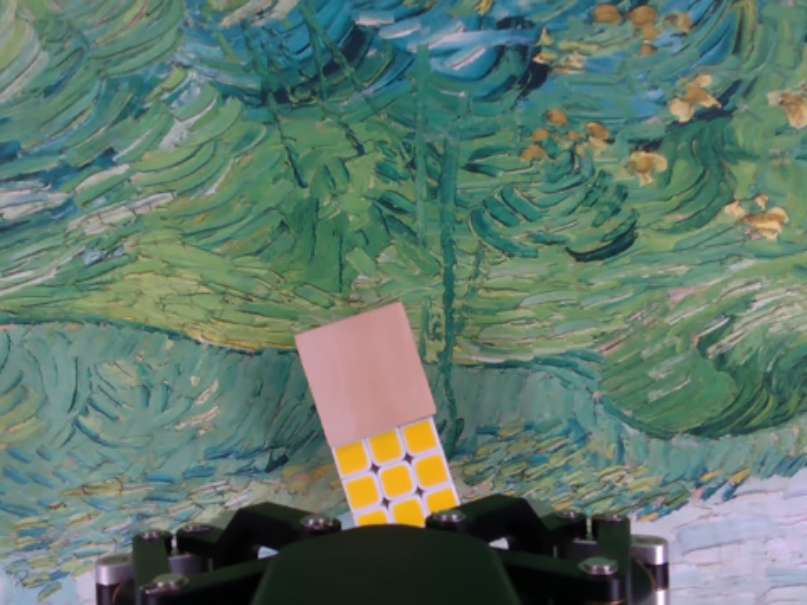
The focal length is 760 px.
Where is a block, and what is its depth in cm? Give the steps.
Pixel: (365, 370)
Edges: (348, 319), (384, 431)
Apparent size = √((384 - 348)² + (431 - 319)²) = 118 px
Actual size ≈ 6.1 cm
Depth = focal length × actual size / apparent size = 760 × 6.1 / 118 = 39.3 cm
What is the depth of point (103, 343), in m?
0.446
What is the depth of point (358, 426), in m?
0.392
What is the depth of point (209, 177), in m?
0.445
